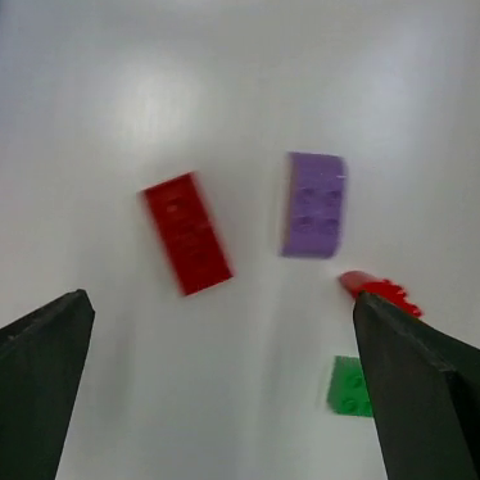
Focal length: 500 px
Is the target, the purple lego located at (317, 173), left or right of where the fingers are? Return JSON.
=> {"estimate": "right"}
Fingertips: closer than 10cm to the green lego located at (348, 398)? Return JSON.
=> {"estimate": false}
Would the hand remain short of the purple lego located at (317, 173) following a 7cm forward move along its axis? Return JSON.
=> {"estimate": true}
